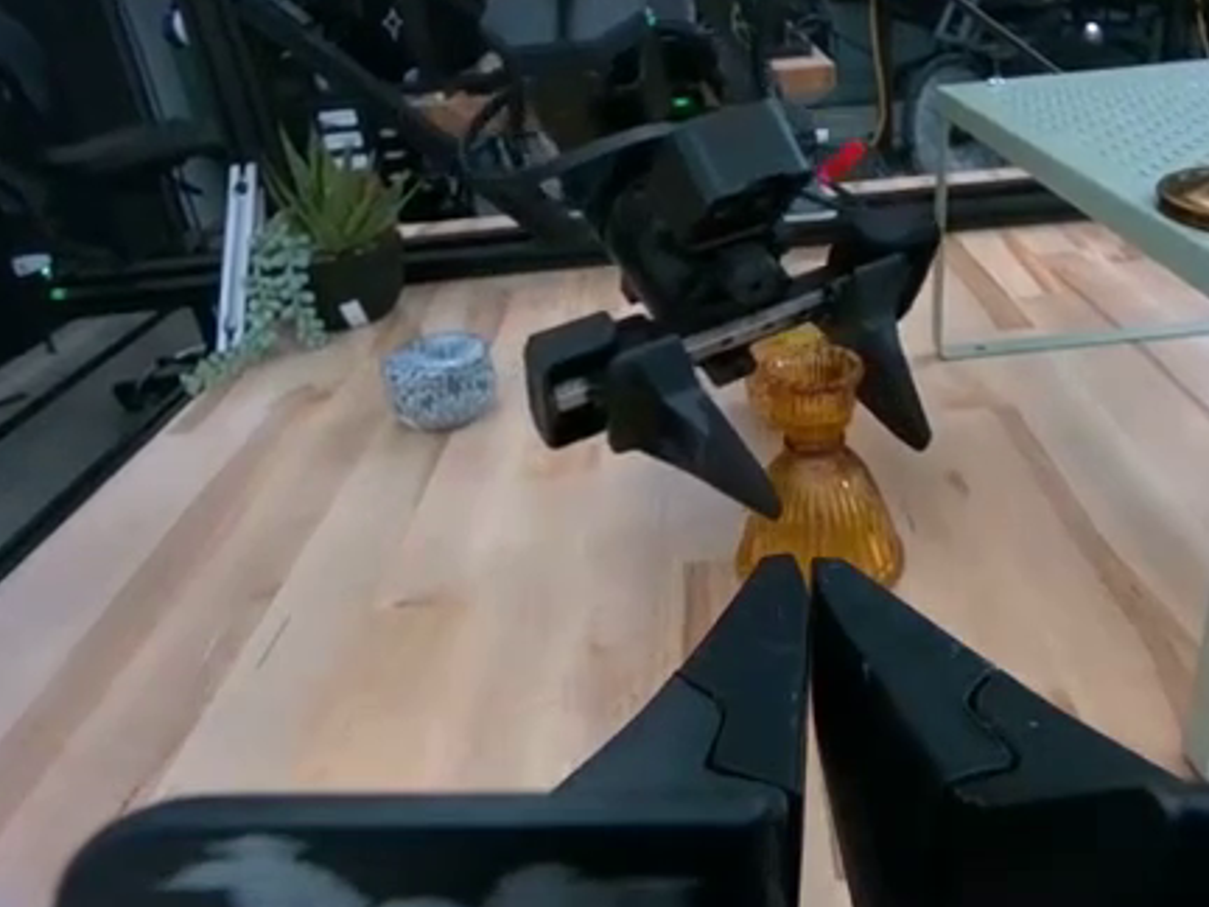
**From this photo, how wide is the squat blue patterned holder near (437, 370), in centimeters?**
approx. 6.0cm

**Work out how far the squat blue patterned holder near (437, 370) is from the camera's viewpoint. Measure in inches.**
approx. 20.1in

